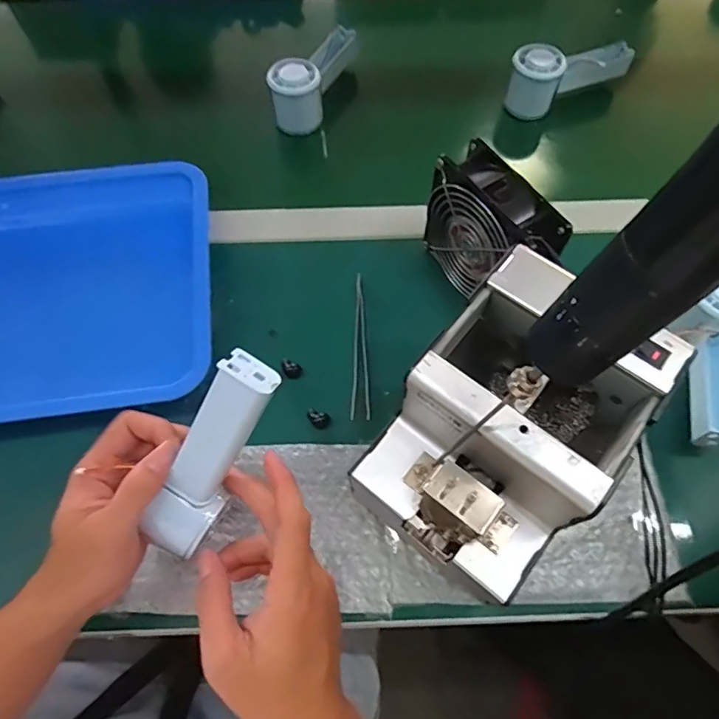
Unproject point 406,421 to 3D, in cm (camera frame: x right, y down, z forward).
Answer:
(3.2, 4.3, 35.4)

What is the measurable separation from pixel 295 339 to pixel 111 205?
265 mm

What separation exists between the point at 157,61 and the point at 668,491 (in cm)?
106.7

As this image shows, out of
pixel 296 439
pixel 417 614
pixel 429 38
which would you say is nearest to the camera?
pixel 417 614

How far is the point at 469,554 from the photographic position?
1.045ft

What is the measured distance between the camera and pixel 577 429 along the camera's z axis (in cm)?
36.3

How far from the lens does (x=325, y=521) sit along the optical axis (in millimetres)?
400

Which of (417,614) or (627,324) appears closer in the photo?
(627,324)

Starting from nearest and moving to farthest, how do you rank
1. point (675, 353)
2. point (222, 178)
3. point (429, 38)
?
point (675, 353), point (429, 38), point (222, 178)

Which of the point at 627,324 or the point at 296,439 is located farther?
the point at 296,439

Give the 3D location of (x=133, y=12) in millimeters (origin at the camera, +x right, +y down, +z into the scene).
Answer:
(-378, -582, 861)

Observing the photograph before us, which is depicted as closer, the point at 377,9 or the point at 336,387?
the point at 336,387

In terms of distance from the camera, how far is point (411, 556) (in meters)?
0.39

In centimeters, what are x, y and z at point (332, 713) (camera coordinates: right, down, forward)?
(-1.5, 19.8, 28.8)

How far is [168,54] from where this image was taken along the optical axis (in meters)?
0.96

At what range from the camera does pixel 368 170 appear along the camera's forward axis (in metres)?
0.78

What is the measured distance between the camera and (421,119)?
2.555ft

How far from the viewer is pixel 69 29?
2.734 feet

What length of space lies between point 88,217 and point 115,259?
0.06 metres

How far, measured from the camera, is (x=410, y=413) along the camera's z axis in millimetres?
353

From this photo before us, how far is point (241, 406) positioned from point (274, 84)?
0.41m

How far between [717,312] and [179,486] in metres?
0.43

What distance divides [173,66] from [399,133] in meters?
0.52
